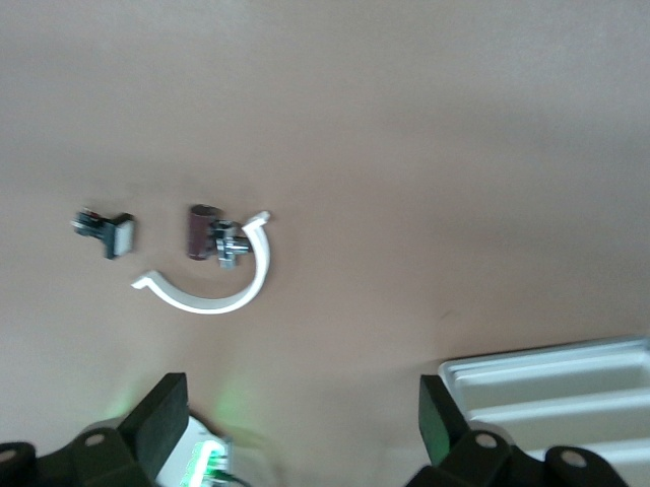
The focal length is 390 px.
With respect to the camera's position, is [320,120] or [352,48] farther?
[320,120]

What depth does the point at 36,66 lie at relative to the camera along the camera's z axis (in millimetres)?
400

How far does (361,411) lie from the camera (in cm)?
61.3

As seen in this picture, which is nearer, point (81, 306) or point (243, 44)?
point (243, 44)

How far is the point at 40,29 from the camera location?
384 mm

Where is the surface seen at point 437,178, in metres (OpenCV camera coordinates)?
(0.121, -0.078, 0.437)

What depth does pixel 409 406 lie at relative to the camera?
60.3 cm

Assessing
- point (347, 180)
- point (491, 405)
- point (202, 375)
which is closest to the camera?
point (347, 180)

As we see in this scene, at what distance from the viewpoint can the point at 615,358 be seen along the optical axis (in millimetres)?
517

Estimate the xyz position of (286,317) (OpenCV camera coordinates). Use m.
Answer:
(-0.056, 0.094, 0.533)

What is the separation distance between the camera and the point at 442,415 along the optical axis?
0.12m

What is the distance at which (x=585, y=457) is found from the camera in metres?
0.10

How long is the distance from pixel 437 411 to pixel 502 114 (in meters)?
0.37

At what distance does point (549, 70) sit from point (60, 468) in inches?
18.30

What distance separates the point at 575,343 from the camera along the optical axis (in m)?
0.54

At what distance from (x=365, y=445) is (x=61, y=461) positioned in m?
0.63

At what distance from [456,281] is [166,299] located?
1.211ft

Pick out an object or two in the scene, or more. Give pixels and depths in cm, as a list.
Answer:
- white curved clip [210, 305]: 51.3 cm
